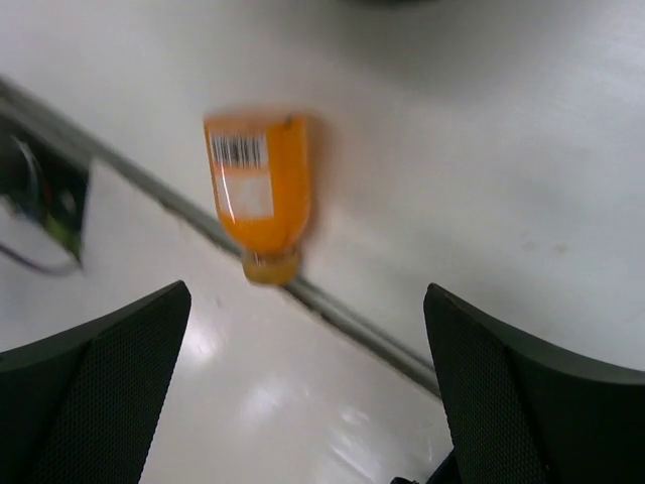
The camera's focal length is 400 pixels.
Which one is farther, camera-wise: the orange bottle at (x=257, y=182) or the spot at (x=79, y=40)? the spot at (x=79, y=40)
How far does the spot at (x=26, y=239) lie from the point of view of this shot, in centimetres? 48.6 centimetres
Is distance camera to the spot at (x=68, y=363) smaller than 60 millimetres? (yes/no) no
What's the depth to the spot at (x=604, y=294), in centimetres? 20.9 centimetres
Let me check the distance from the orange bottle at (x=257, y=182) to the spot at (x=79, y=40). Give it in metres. 0.288 metres
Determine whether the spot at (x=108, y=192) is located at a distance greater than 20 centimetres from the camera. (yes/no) yes
